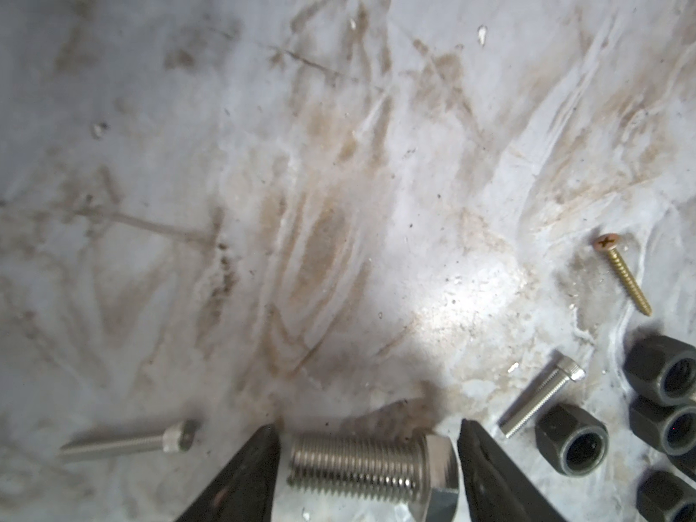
If a divider were set up midway between the silver bolt at pixel [175, 439] and the silver screw at pixel [567, 372], which compartment would the silver bolt at pixel [175, 439] end up in, from the camera's view: right or left?
left
Would the silver screw at pixel [567, 372] get closer to the centre if the camera's view shifted right?
yes
To slide the silver bolt at pixel [175, 439] toward the centre of the photo, which side of it should you push on, right or left?
left
